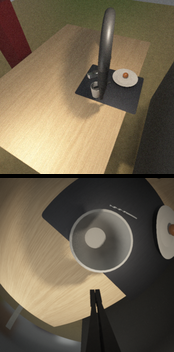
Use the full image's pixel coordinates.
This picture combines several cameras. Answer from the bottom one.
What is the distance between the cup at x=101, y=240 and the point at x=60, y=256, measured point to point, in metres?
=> Around 0.107 metres
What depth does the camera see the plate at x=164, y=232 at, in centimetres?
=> Around 14.7 centimetres
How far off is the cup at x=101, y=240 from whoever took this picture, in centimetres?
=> Around 17.0 centimetres
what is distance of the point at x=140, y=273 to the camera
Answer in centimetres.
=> Around 20.8 centimetres
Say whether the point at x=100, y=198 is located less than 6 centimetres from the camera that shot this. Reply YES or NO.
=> NO
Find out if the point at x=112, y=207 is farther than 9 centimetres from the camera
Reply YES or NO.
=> YES
